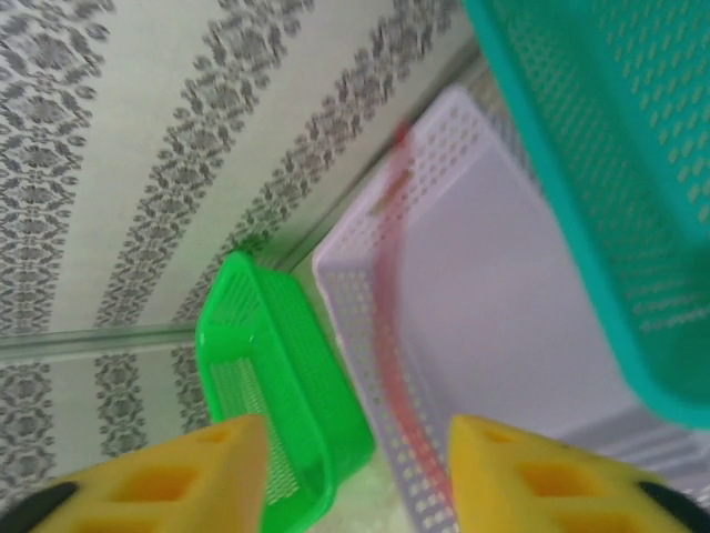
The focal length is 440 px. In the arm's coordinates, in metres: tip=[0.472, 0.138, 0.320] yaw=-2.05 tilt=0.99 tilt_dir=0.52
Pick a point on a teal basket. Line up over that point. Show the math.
Teal basket: pixel (605, 78)
Where the gripper would land: (704, 335)
Error right in the image ~ -0.062 m
Error up in the image ~ 0.184 m
Image right, in the arm's axes = (cos(yaw), sin(yaw)) = (cos(-2.05), sin(-2.05)) = (-0.461, -0.887)
Image up, in the arm's axes = (-sin(yaw), cos(yaw)) = (0.887, -0.461)
Move = error right * image right + error up * image up = -0.062 * (-0.461, -0.887) + 0.184 * (0.887, -0.461) = (0.192, -0.030) m
New position = tip + move = (0.472, 0.138) + (0.192, -0.030) = (0.664, 0.108) m
Length of the move = sqrt(0.192**2 + (-0.030)**2) = 0.194 m
Lined up to begin with (within 0.02 m)? 0.194 >= 0.02, so no
